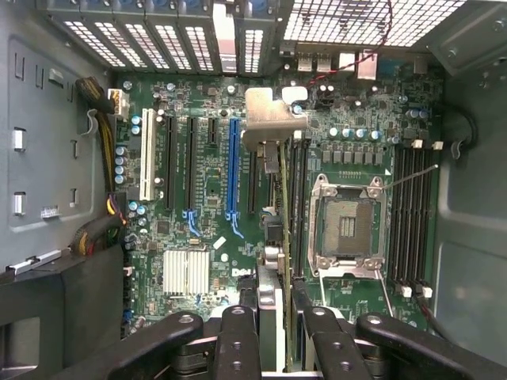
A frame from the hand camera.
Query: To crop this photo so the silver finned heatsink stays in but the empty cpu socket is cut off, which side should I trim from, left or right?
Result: Right
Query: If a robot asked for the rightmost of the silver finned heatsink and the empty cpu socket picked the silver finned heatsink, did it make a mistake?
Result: Yes
